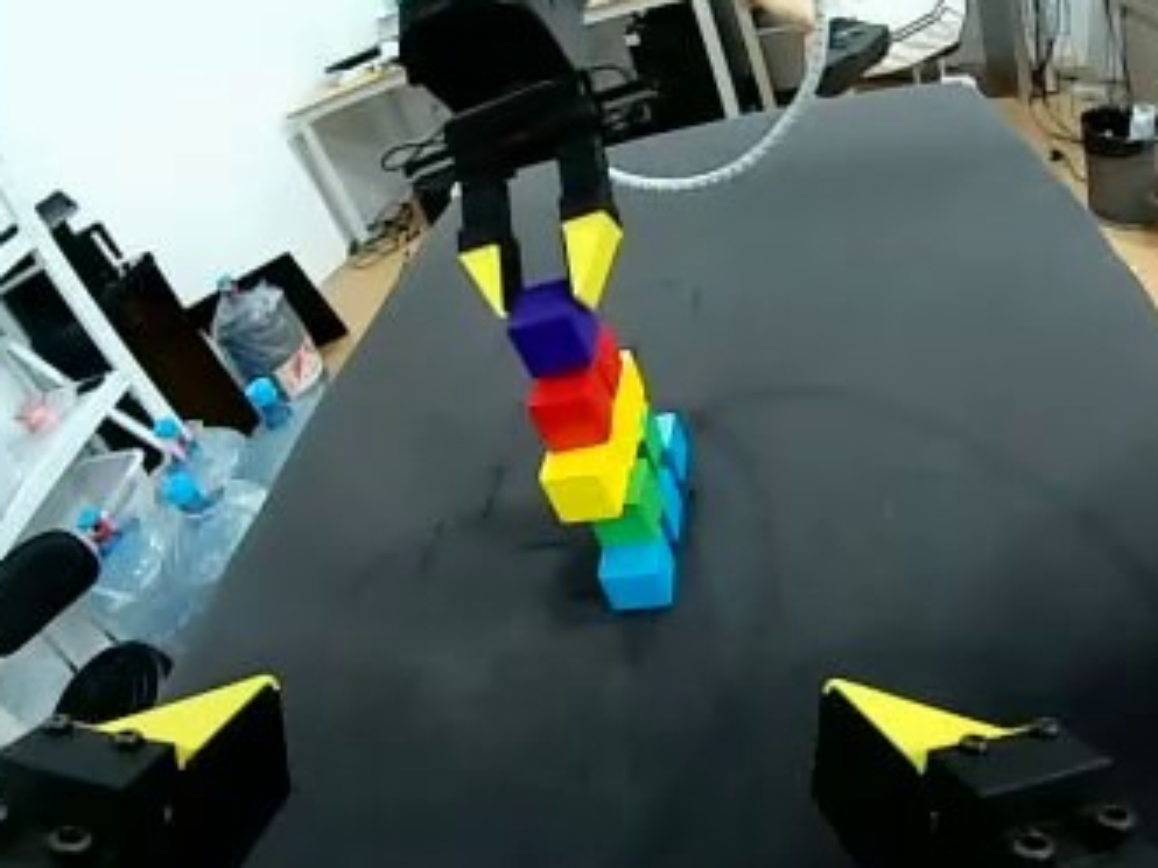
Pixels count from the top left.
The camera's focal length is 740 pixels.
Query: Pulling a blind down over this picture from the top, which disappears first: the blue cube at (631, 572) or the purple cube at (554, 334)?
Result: the purple cube
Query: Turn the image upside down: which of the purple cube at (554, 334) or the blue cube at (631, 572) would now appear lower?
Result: the purple cube
